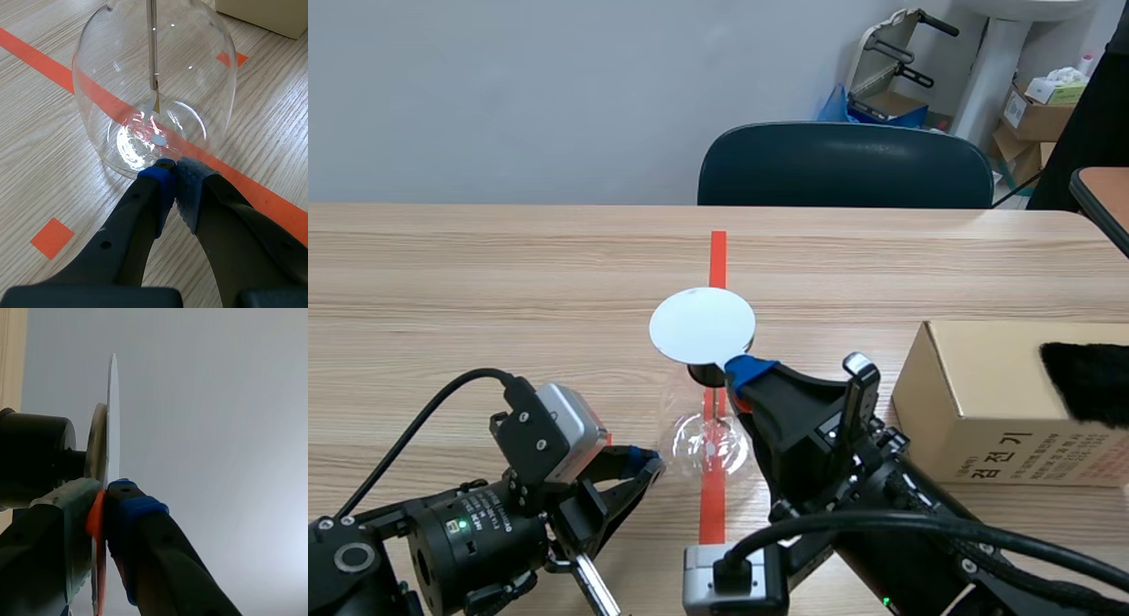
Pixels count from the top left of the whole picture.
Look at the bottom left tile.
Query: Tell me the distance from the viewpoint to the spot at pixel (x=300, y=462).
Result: ~141.7 cm
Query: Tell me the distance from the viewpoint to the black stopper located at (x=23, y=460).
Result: ~12.9 cm
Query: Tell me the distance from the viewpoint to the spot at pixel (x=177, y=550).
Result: ~8.7 cm
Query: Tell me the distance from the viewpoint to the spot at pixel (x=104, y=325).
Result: ~105.5 cm
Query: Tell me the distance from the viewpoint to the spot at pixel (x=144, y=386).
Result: ~119.6 cm
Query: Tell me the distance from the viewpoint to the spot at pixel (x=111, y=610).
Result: ~259.2 cm
